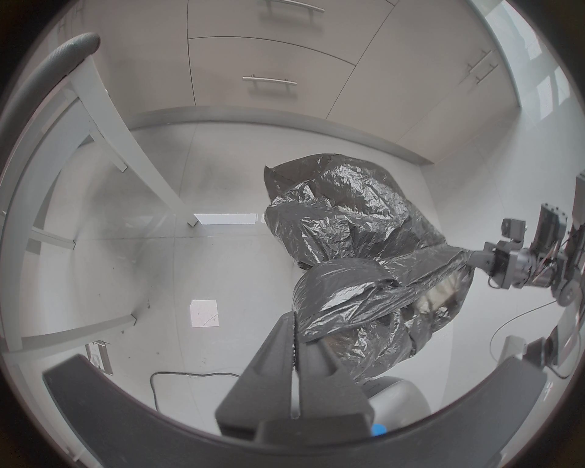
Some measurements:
Guess how far pixel (222, 257) is from the lens. -> ~39.7 cm
Need the camera-distance difference: pixel (233, 130) minus pixel (192, 207). -> ~10.3 cm
Determine whether pixel (212, 227) is positioned at a distance of less than 86 cm from the camera. Answer yes or no. -> Yes
How far from the camera would you say pixel (239, 160) is? -> ~48.4 cm
Pixel (384, 113) from pixel (233, 130), distance? -> ~57.8 cm
How far back from the lens is pixel (384, 113)? -> ~44.7 cm
Check whether the distance from the camera to pixel (175, 122) exceeds 20 cm. Answer yes or no. -> Yes
